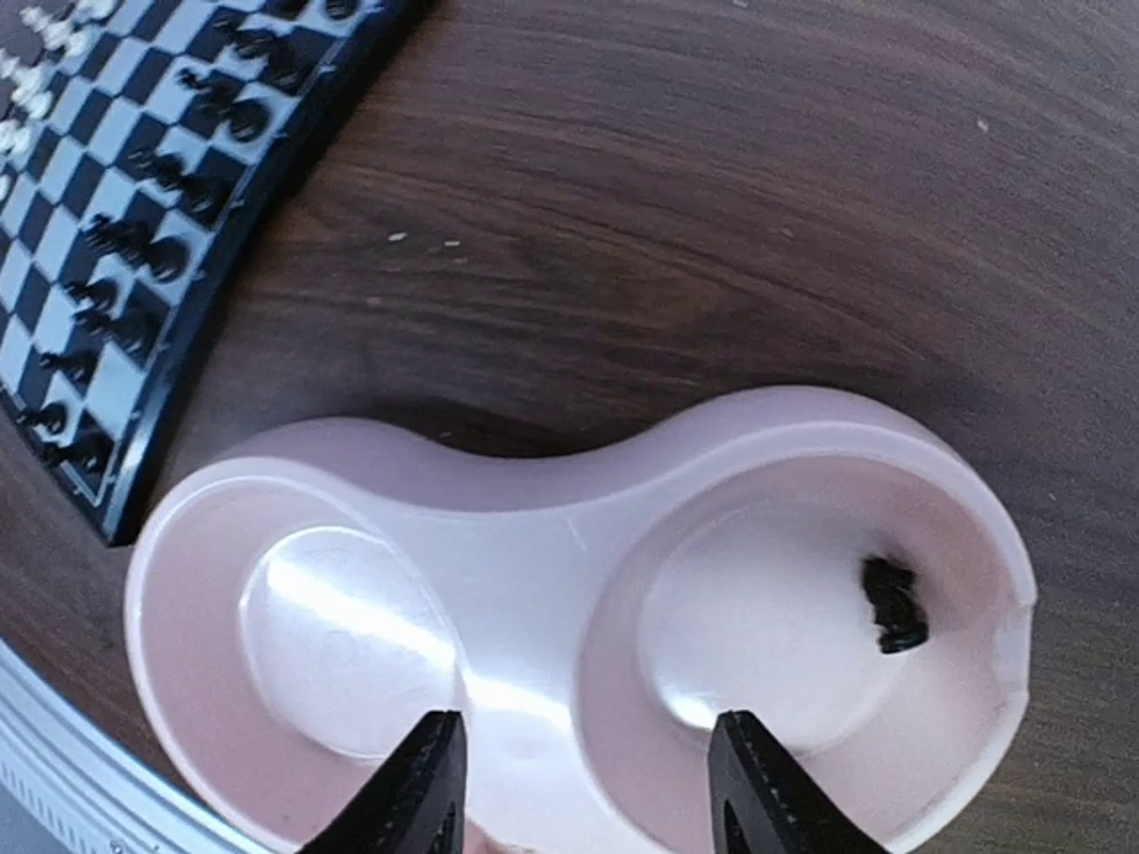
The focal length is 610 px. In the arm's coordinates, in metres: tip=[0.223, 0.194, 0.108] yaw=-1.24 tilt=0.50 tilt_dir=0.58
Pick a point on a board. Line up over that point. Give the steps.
Board: pixel (96, 360)
Going straight down, the gripper lands at: (620, 638)
Error right in the image ≈ -0.221 m
Error up in the image ≈ 0.094 m
Image right, in the arm's axes = (cos(yaw), sin(yaw)) = (cos(-1.24), sin(-1.24)) = (0.325, -0.946)
Image up, in the arm's axes = (-sin(yaw), cos(yaw)) = (0.946, 0.325)
Move = error right · image right + error up · image up = -0.221 · (0.325, -0.946) + 0.094 · (0.946, 0.325) = (0.017, 0.240) m
Target = tip + move = (0.223, 0.194) + (0.017, 0.240) = (0.240, 0.434) m
Length of the move = √(0.017² + 0.240²) = 0.241 m
Already lined up (within 0.02 m)? 0.241 ≥ 0.02, so no
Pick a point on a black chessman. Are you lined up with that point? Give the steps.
Black chessman: pixel (125, 239)
Going straight down, the gripper lands at: (620, 638)
Error right in the image ≈ -0.195 m
Error up in the image ≈ 0.140 m
Image right, in the arm's axes = (cos(yaw), sin(yaw)) = (cos(-1.24), sin(-1.24)) = (0.325, -0.946)
Image up, in the arm's axes = (-sin(yaw), cos(yaw)) = (0.946, 0.325)
Move = error right · image right + error up · image up = -0.195 · (0.325, -0.946) + 0.140 · (0.946, 0.325) = (0.069, 0.230) m
Target = tip + move = (0.223, 0.194) + (0.069, 0.230) = (0.292, 0.424) m
Length of the move = √(0.069² + 0.230²) = 0.240 m
Lined up (within 0.02 m)? 0.240 ≥ 0.02, so no
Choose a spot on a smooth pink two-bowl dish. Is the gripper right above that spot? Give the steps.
Smooth pink two-bowl dish: pixel (349, 579)
Going straight down, the gripper lands at: (620, 638)
Error right in the image ≈ -0.094 m
Error up in the image ≈ 0.011 m
Image right, in the arm's axes = (cos(yaw), sin(yaw)) = (cos(-1.24), sin(-1.24)) = (0.325, -0.946)
Image up, in the arm's axes = (-sin(yaw), cos(yaw)) = (0.946, 0.325)
Move = error right · image right + error up · image up = -0.094 · (0.325, -0.946) + 0.011 · (0.946, 0.325) = (-0.020, 0.092) m
Target = tip + move = (0.223, 0.194) + (-0.020, 0.092) = (0.203, 0.286) m
Length of the move = √((-0.020)² + 0.092²) = 0.094 m
Lined up (within 0.02 m)? 0.094 ≥ 0.02, so no
